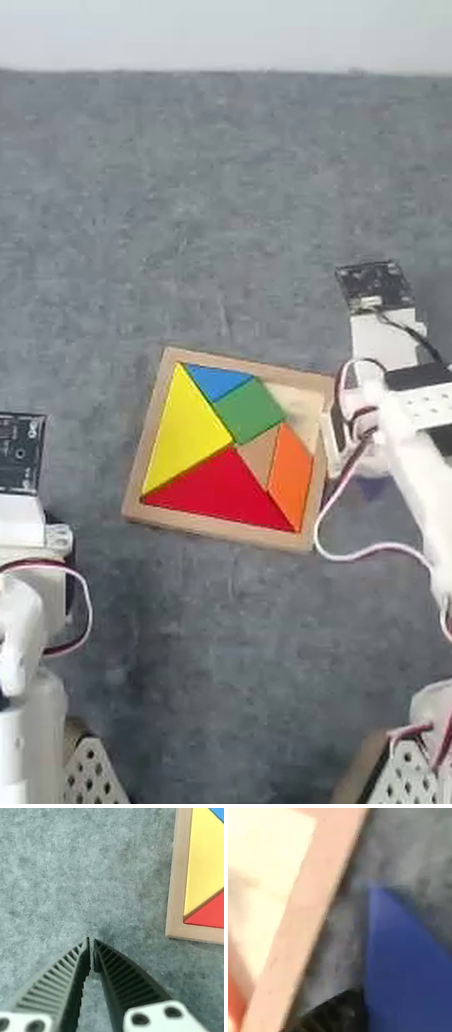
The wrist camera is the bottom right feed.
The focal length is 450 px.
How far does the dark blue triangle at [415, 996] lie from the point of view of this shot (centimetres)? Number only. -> 11.1
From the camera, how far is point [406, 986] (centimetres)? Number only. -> 11.1
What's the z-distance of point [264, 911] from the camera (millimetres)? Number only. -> 116
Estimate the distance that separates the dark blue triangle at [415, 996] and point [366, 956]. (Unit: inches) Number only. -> 0.7
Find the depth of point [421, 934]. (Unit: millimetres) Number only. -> 108
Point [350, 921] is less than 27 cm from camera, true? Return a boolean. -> True
